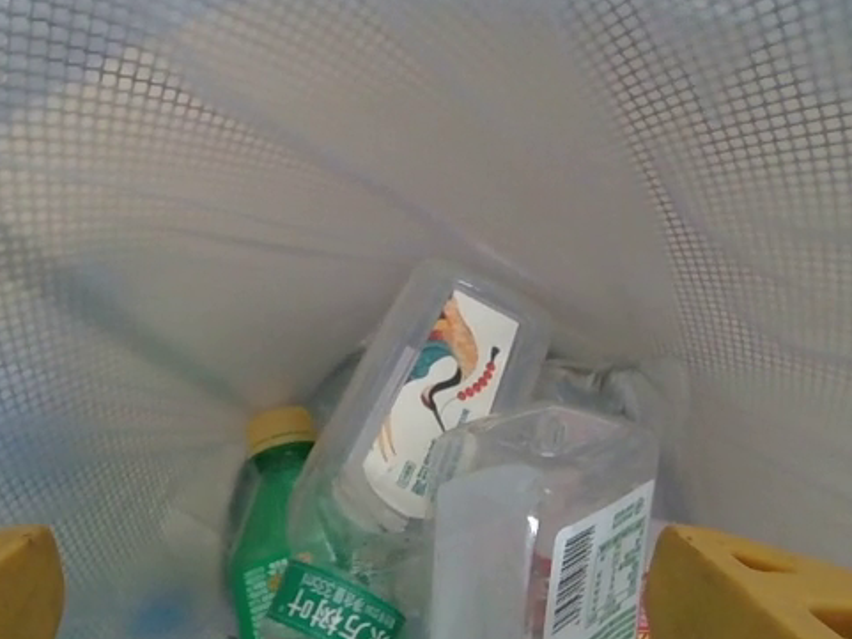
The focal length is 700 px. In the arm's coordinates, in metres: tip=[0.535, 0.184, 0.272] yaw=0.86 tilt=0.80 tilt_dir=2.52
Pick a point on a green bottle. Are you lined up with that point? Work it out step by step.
Green bottle: at (261, 551)
Spot straight below the gripper: (394, 552)
Gap right in the image: about -0.050 m
Gap up in the image: about -0.001 m
Image right, in the arm's axes = (cos(yaw), sin(yaw)) = (cos(0.86), sin(0.86)) = (0.652, 0.758)
Image up, in the arm's axes = (-sin(yaw), cos(yaw)) = (-0.758, 0.652)
Move = gap right * image right + gap up * image up = -0.050 * (0.652, 0.758) + (-0.001) * (-0.758, 0.652) = (-0.032, -0.039) m
Goal = tip + move = (0.535, 0.184) + (-0.032, -0.039) = (0.503, 0.145) m
Distance to move = sqrt((-0.032)^2 + (-0.039)^2) = 0.050 m
Lined up (within 0.02 m)? 0.050 >= 0.02, so no
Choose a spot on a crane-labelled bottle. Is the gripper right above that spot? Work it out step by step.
Crane-labelled bottle: at (433, 374)
Spot straight below the gripper: (394, 552)
Gap right in the image: about 0.013 m
Gap up in the image: about 0.055 m
Image right, in the arm's axes = (cos(yaw), sin(yaw)) = (cos(0.86), sin(0.86)) = (0.652, 0.758)
Image up, in the arm's axes = (-sin(yaw), cos(yaw)) = (-0.758, 0.652)
Move = gap right * image right + gap up * image up = 0.013 * (0.652, 0.758) + 0.055 * (-0.758, 0.652) = (-0.033, 0.046) m
Goal = tip + move = (0.535, 0.184) + (-0.033, 0.046) = (0.502, 0.230) m
Distance to move = sqrt((-0.033)^2 + 0.046^2) = 0.057 m
Lined up (within 0.02 m)? 0.057 >= 0.02, so no
